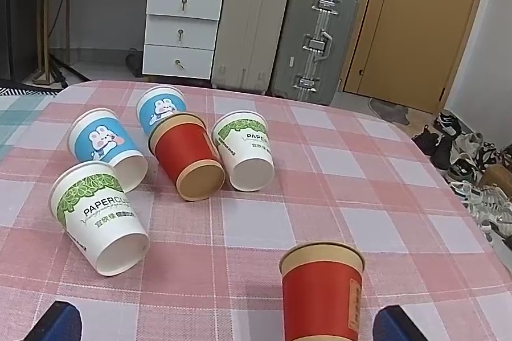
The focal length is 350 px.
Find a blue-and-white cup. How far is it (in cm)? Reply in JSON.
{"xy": [97, 138], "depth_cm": 36.0}
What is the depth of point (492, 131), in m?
1.892
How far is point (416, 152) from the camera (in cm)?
61.4
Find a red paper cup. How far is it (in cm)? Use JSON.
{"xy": [183, 148], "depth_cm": 37.8}
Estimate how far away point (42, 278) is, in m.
0.279
